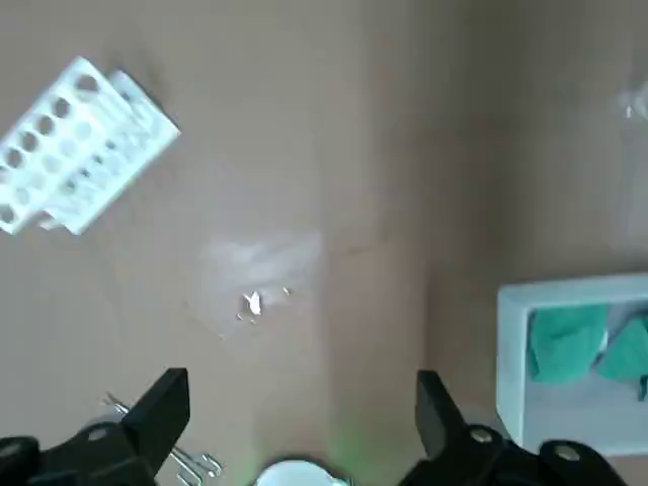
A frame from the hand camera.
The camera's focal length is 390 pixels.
Give me the depth of the spot at pixel (170, 57).
504 mm.
depth from camera for the spot at pixel (63, 25)
493 mm.
How much distance separates the camera from the spot at pixel (612, 177)?
553 mm.
